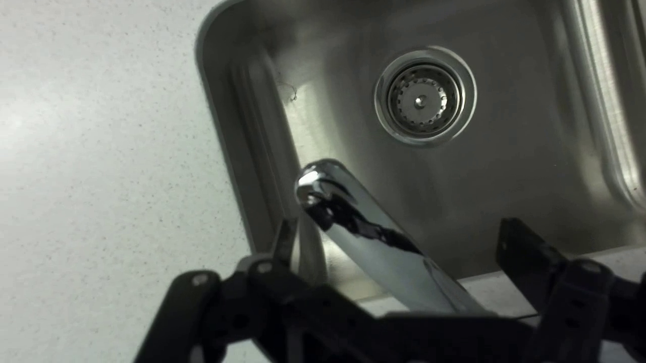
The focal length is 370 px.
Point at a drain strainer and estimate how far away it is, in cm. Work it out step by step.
Location: (425, 91)
Endpoints: (375, 106), (475, 87)
Size in pixels = √((475 − 375)² + (106 − 87)²) = 102 px
Physical size ≈ 11.5 cm
Depth = focal length × physical size / size in pixels = 370 × 11.5 / 102 = 41.7 cm
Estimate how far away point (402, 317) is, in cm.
8.8
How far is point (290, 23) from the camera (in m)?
0.415
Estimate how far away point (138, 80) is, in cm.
31.6
